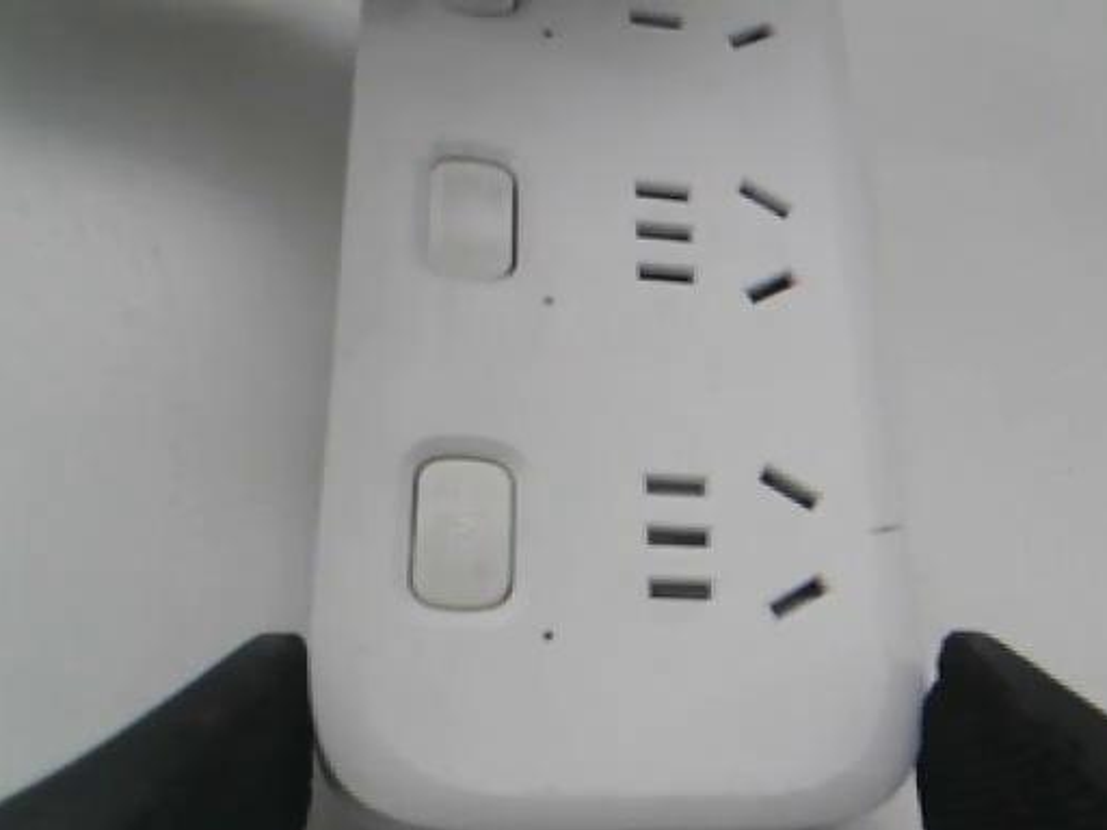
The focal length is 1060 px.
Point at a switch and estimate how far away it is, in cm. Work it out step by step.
Location: (463, 530)
Opposite edges: (459, 611), (466, 457)
Span in pixels = √((466 - 459)² + (611 - 457)²) = 154 px
Physical span ≈ 1.6 cm
Depth = focal length · physical span / span in pixels = 1060 · 1.6 / 154 = 11.0 cm
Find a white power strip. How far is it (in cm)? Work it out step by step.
Location: (619, 433)
Opposite edges: (329, 425), (883, 425)
Span in pixels = 883 - 329 = 554 px
Physical span ≈ 6.1 cm
Depth = focal length · physical span / span in pixels = 1060 · 6.1 / 554 = 11.7 cm
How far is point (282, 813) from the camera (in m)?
0.108
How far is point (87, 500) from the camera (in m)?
0.140
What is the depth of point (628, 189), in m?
0.125
